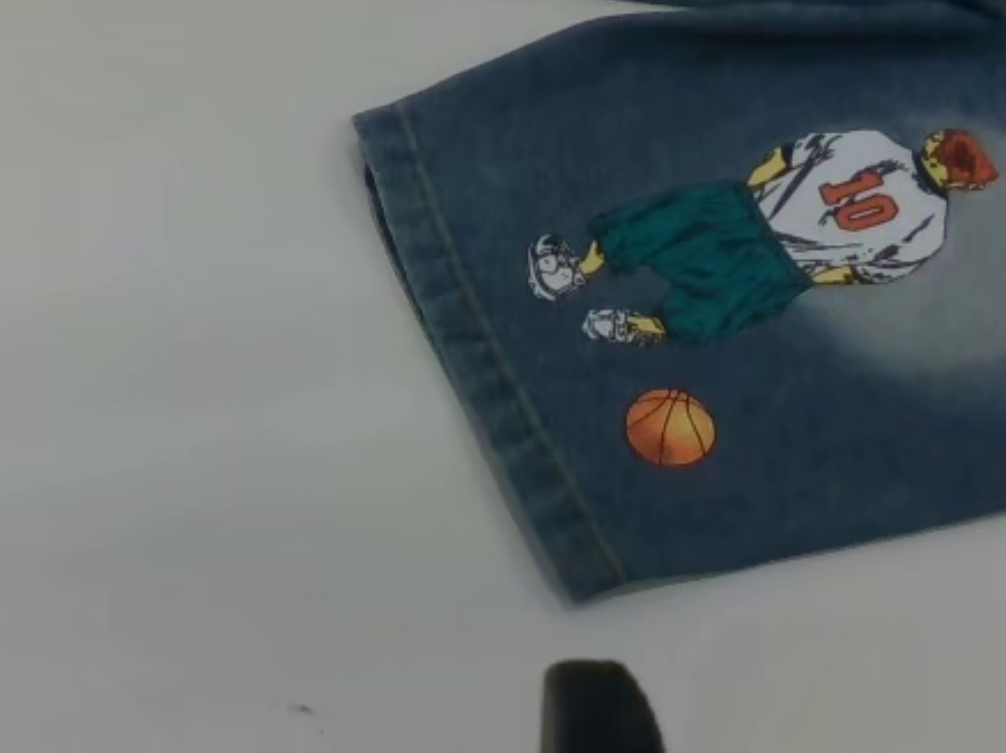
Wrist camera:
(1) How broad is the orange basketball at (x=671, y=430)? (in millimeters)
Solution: Just about 24 mm.
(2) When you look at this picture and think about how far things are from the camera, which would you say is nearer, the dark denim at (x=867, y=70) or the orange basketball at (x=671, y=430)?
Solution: It's the orange basketball.
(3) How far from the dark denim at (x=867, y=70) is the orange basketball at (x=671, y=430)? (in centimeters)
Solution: It comes to 15.5 cm.
